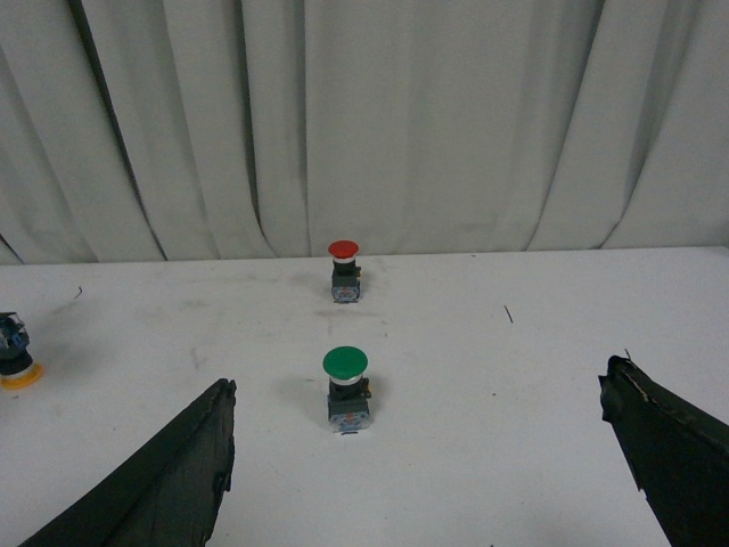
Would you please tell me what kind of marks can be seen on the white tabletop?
Faint smudges and small dark marks.

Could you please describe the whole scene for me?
Three push-button switches sit on a white, slightly marked surface: a red one near the back, a green one in the middle, and one lying on its side at the left edge with a yellow-orange cap. A pale grey curtain hangs behind the surface. Two dark gripper fingers reach in from the lower left and lower right.

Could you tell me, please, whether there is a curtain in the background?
Yes, there is.

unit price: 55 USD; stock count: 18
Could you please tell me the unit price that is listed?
The listed unit price is 55 USD.

What's the forward offset of the green button at column 344, row 389 from the fingertips along the tool axis? Measure in cm. A rough figure will do.
Still 23 cm.

